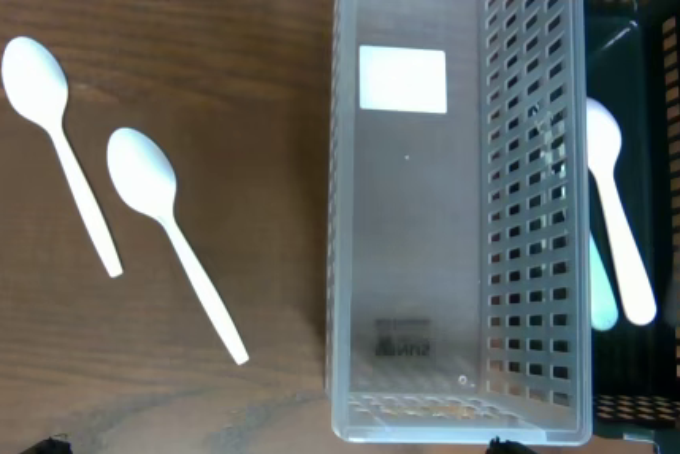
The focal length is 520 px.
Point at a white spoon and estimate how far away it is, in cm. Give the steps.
Position in the image: (141, 173)
Endpoints: (116, 132), (244, 345)
Size in pixels = sqrt((244 - 116)^2 + (345 - 132)^2) = 249 px
Physical size ≈ 15.8 cm
Distance from the camera = focal length * physical size / size in pixels = 520 * 15.8 / 249 = 33.0 cm
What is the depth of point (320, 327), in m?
0.332
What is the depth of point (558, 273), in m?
0.267
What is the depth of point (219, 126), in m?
0.337
